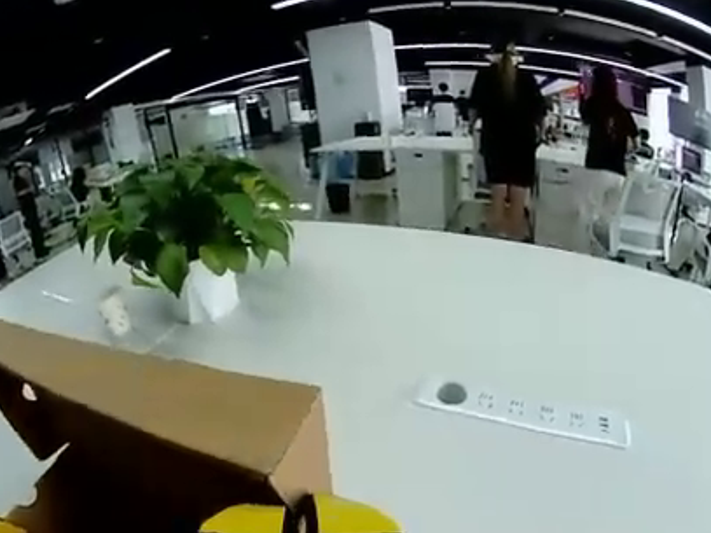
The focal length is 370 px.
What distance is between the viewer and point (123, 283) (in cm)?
84.1

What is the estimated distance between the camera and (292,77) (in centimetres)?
552.4

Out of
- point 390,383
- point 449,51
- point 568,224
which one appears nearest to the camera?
point 390,383

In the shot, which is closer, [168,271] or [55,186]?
[168,271]

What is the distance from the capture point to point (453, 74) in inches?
220.81

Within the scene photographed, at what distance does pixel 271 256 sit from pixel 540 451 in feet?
2.421

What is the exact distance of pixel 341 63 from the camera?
16.345 ft

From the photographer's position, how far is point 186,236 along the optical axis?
0.528m

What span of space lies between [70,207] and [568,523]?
5.986 m

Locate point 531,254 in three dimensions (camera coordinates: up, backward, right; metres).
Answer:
(0.042, -0.838, 0.434)

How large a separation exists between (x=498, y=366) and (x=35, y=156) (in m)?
6.229

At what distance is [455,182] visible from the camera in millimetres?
3255

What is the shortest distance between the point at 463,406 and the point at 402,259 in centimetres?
45.2

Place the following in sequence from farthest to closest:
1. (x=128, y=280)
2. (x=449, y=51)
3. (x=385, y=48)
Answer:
(x=449, y=51)
(x=385, y=48)
(x=128, y=280)

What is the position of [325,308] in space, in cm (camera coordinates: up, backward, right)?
(-7.4, -65.0, -5.2)

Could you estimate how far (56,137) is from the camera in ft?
13.416

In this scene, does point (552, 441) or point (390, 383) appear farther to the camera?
point (390, 383)

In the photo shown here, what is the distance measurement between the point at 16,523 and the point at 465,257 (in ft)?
2.944

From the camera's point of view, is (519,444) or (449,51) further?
(449,51)

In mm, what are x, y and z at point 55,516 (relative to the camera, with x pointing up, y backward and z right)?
(-227, -198, -276)

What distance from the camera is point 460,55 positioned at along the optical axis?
5.471 meters

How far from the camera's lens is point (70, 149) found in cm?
432.2

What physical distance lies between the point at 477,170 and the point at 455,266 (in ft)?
7.240
